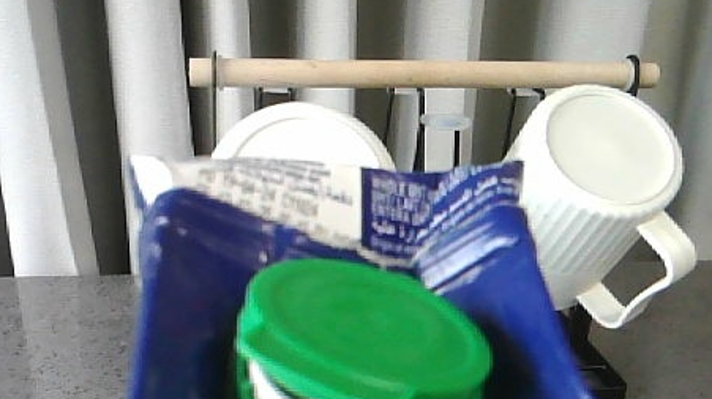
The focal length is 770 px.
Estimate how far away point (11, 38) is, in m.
0.49
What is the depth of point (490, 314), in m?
0.10
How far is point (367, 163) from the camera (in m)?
0.33
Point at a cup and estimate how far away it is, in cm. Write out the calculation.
Location: (602, 160)
Edge pixels: (573, 87), (641, 311)
Size in pixels = √((641 - 573)² + (311 - 87)²) = 234 px
Real size ≈ 11.3 cm
Depth = focal length · real size / size in pixels = 770 · 11.3 / 234 = 37.2 cm
